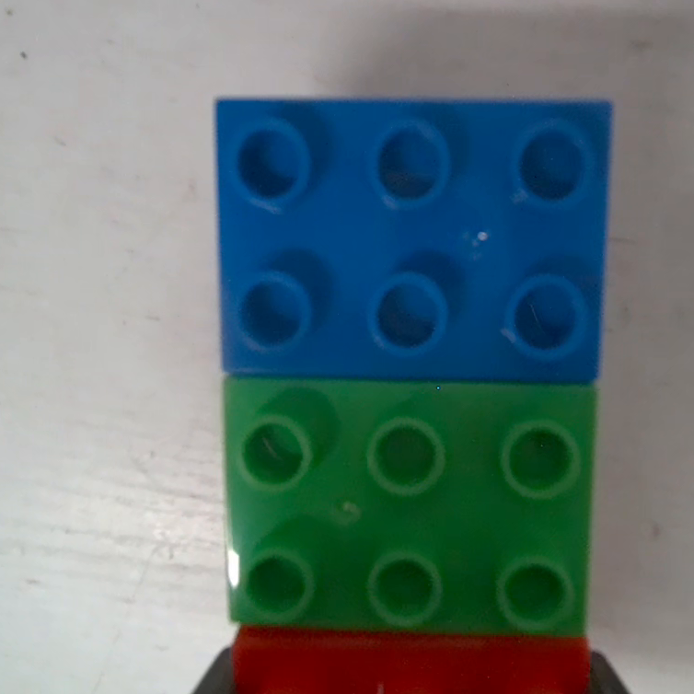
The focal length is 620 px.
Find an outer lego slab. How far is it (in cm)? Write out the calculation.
Pixel: (411, 222)
Edges: (220, 239), (604, 242)
Apparent span = sqrt((604 - 220)**2 + (242 - 239)**2) = 384 px
Real span ~ 4.6 cm
Distance = focal length * real span / apparent span = 620 * 4.6 / 384 = 7.4 cm
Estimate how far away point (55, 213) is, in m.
0.110
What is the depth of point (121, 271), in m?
0.111
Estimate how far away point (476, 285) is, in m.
0.075
